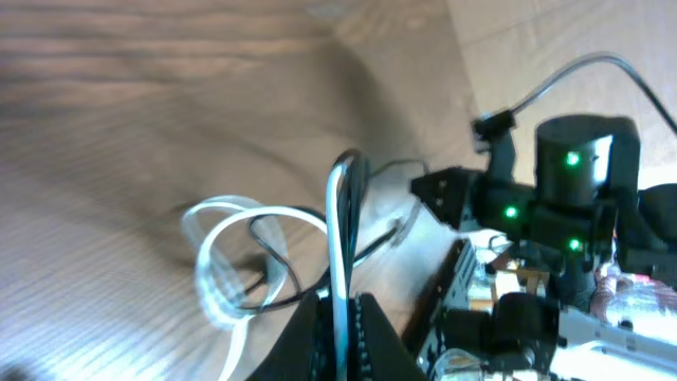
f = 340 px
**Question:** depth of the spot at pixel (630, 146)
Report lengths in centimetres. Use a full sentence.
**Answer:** From the lens, the spot at pixel (630, 146) is about 25.5 centimetres away.

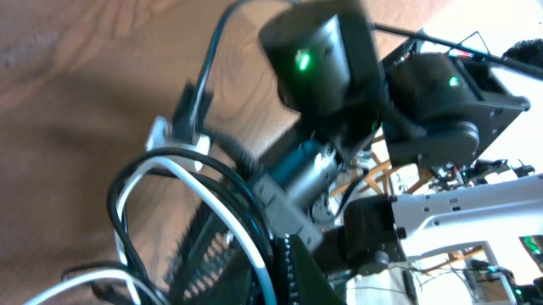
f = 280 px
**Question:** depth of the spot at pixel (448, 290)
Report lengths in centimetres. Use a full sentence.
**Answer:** From the lens, the spot at pixel (448, 290) is about 218.4 centimetres away.

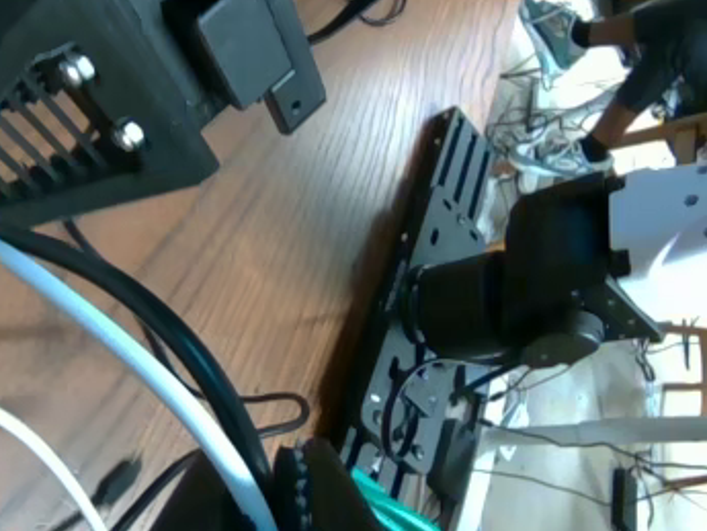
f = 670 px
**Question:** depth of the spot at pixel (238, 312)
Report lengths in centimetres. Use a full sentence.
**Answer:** From the lens, the spot at pixel (238, 312) is about 37.4 centimetres away.

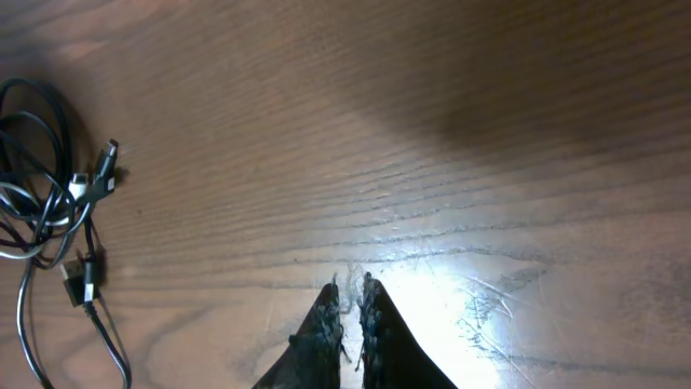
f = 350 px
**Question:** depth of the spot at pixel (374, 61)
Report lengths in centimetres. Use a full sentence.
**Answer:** From the lens, the spot at pixel (374, 61) is about 16.8 centimetres away.

